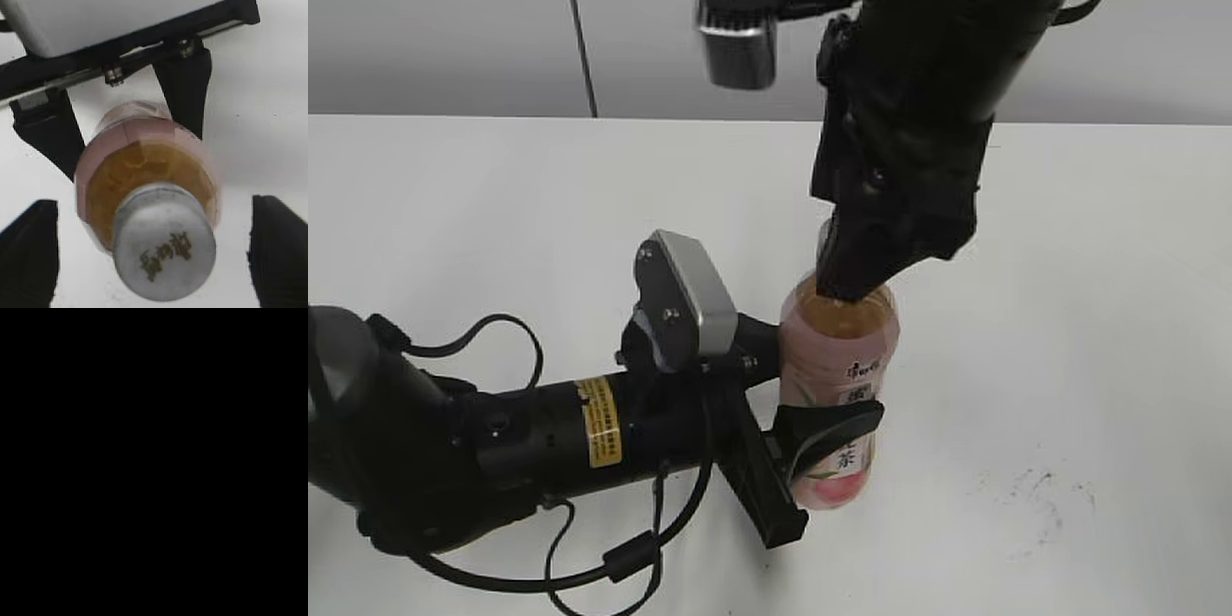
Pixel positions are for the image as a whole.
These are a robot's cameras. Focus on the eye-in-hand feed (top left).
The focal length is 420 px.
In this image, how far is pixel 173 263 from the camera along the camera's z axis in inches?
4.58

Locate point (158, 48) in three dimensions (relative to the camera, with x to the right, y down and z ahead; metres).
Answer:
(0.002, -0.050, 0.202)

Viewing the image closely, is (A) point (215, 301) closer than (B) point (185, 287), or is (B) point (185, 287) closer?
(B) point (185, 287)

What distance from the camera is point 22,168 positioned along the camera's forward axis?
1.082ft

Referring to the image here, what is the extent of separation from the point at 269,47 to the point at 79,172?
224 mm

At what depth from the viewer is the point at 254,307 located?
1.186 ft

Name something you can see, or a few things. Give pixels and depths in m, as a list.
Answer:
- cap (164, 253): 0.116 m

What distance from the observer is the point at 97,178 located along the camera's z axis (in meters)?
0.15

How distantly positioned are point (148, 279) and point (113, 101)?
0.739ft

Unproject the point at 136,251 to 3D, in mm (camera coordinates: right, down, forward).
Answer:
(-5, 26, 115)

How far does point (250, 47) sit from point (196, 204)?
235 millimetres

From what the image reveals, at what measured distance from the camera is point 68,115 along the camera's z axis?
0.678 ft

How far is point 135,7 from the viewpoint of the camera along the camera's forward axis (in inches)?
4.74

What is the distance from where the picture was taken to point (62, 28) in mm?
119

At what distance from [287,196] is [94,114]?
17.0 centimetres

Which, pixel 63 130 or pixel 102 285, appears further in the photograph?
pixel 102 285

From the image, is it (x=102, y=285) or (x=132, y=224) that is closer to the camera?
(x=132, y=224)

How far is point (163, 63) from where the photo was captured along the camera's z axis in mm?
205
